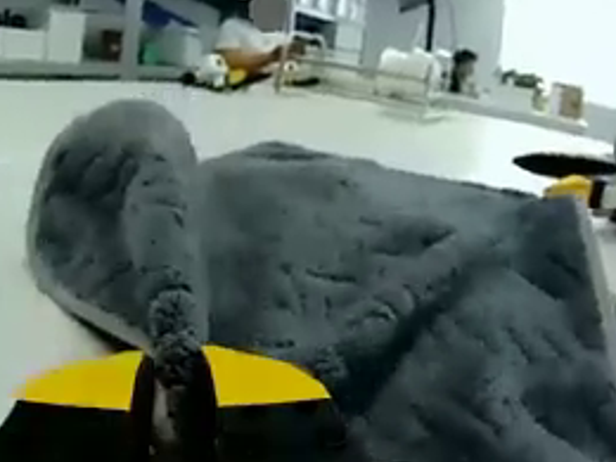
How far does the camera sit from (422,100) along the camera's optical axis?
3.768ft

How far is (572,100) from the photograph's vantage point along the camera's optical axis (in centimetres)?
332.0

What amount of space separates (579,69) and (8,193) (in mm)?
5923

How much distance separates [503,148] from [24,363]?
35.97 inches

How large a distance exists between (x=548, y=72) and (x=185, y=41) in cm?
432.8

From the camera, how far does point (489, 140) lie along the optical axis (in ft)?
3.201

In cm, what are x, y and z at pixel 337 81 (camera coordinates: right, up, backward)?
(10.0, 44.5, -148.6)

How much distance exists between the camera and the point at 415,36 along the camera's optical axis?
5.242 metres

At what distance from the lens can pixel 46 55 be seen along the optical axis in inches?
83.56

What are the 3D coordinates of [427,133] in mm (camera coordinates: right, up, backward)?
(235, 175, -940)

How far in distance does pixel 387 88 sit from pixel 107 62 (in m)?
1.813

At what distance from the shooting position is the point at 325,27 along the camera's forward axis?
4632 mm

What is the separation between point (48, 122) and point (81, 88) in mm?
381

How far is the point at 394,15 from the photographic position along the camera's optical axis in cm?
531.1

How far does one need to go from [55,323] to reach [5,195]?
16.5 cm

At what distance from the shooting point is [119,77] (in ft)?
7.795

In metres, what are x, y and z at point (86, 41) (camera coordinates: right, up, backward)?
(-1.251, 1.079, -2.527)

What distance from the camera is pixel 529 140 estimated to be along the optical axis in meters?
1.086
